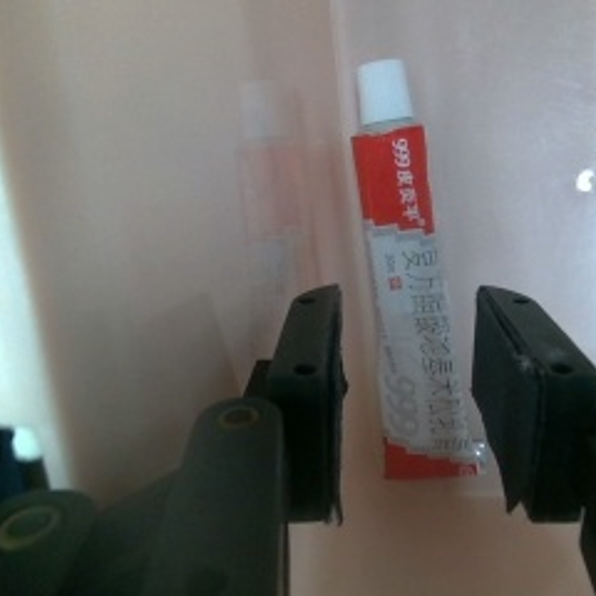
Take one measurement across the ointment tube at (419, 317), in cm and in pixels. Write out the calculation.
Actual span ≈ 13.0 cm
Edge pixels: (392, 58), (436, 478)
Apparent span = √((436 - 392)² + (478 - 58)²) = 422 px
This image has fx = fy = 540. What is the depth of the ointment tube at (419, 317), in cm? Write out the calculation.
Depth = focal length · actual span / apparent span = 540 · 13.0 / 422 = 16.6 cm
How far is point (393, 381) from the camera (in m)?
0.172
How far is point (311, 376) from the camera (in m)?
0.075
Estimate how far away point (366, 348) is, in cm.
17.7
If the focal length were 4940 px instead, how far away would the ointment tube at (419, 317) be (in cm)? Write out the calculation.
Depth = focal length · actual span / apparent span = 4940 · 13.0 / 422 = 152.2 cm
